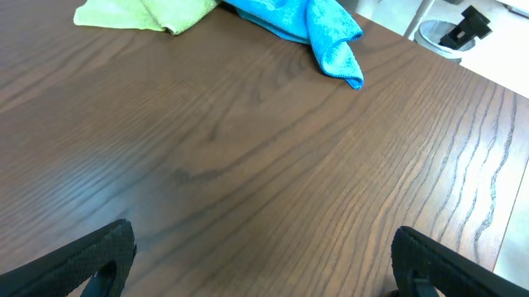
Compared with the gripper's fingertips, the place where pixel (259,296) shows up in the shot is lower.
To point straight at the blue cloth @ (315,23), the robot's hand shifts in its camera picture up.
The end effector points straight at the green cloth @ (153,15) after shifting 6.0 inches left and 3.3 inches up.
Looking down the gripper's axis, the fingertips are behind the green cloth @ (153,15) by 13.4 inches.
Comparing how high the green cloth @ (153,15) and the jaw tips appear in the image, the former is higher.
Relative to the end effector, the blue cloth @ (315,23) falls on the right.
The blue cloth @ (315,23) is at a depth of 14.1 inches.
